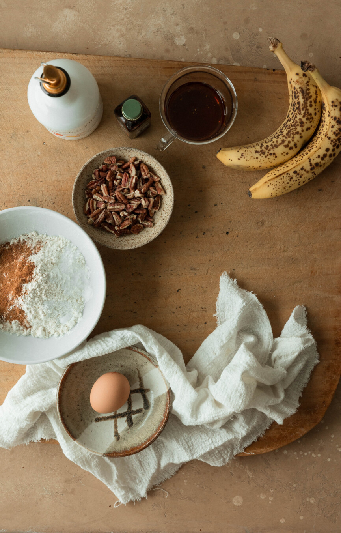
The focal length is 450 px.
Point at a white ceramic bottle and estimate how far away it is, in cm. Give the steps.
Position in the image: (65, 98)
Edge pixels: (44, 63), (86, 135)
Span in the image = sqrt((86 - 44)^2 + (135 - 63)^2) = 83 px
Actual span: about 8.8 cm
Depth = focal length * actual span / span in the image = 450 * 8.8 / 83 = 47.7 cm
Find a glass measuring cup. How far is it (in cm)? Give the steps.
Position in the image: (208, 80)
Edge pixels: (156, 147), (224, 74)
Span in the image = sqrt((224 - 156)^2 + (147 - 74)^2) = 100 px
Actual span: about 11.7 cm
Depth = focal length * actual span / span in the image = 450 * 11.7 / 100 = 52.6 cm
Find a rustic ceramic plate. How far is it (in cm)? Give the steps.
Position in the image: (123, 420)
Edge pixels: (59, 417), (169, 391)
Span in the image = sqrt((169 - 59)^2 + (417 - 391)^2) = 113 px
Actual span: about 13.6 cm
Depth = focal length * actual span / span in the image = 450 * 13.6 / 113 = 54.2 cm
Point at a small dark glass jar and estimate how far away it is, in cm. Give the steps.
Position in the image: (133, 116)
Edge pixels: (129, 96), (136, 136)
Span in the image = sqrt((136 - 129)^2 + (136 - 96)^2) = 41 px
Actual span: about 4.7 cm
Depth = focal length * actual span / span in the image = 450 * 4.7 / 41 = 51.6 cm
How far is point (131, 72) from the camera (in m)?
0.541
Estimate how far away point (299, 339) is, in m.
0.533
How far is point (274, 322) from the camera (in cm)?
56.0
